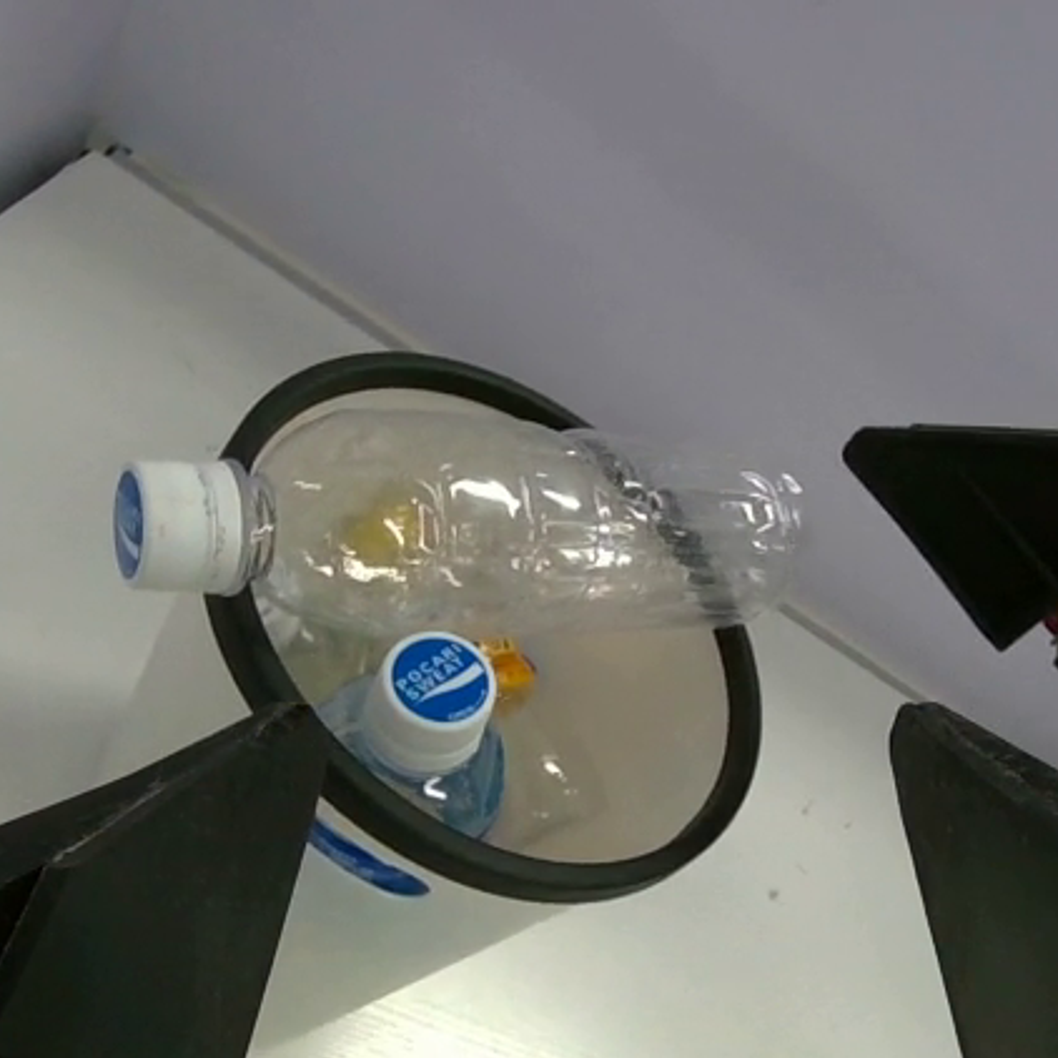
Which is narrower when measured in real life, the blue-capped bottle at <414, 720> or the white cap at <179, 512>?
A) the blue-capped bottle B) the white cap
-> B) the white cap
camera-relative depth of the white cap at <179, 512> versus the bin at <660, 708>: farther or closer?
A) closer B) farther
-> A) closer
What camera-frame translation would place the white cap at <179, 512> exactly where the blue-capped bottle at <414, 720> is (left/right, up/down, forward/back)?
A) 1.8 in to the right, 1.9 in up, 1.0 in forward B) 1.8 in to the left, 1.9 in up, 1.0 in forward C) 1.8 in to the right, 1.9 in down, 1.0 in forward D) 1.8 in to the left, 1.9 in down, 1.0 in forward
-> C) 1.8 in to the right, 1.9 in down, 1.0 in forward
